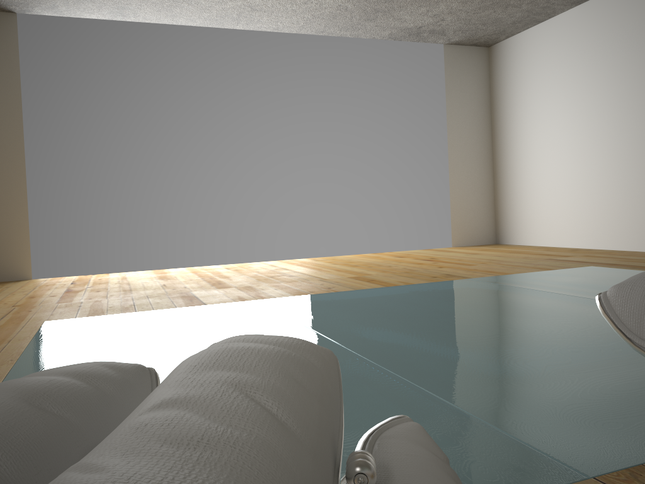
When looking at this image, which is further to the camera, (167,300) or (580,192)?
(580,192)

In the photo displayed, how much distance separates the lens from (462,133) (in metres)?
6.81

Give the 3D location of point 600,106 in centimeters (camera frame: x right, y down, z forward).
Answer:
(270, -116, 542)

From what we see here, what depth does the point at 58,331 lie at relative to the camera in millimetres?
2567

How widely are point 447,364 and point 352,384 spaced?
1.11 ft

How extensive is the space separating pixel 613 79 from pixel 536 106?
1.03m

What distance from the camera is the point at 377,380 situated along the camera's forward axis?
1.59m

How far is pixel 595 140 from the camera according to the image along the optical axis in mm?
5498

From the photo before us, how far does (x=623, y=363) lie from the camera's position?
1.65 meters

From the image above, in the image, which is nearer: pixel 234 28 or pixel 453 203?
pixel 234 28

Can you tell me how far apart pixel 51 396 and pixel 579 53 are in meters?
6.21

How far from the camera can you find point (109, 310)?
3114 mm

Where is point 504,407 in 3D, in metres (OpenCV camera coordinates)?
(0.43, 0.43, 1.33)

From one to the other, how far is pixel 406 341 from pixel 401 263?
10.0 ft

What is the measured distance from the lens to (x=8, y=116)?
510 centimetres

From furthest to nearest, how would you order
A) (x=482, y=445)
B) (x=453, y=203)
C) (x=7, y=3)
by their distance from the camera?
(x=453, y=203) > (x=7, y=3) > (x=482, y=445)

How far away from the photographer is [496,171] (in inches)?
273

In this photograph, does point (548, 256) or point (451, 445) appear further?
point (548, 256)

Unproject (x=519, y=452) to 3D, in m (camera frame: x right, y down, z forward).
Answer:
(0.38, 0.44, 1.09)

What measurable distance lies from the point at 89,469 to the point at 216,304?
9.77 feet

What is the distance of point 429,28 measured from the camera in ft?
20.1

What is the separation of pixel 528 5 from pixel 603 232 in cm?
236

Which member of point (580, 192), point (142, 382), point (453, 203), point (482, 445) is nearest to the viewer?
point (142, 382)
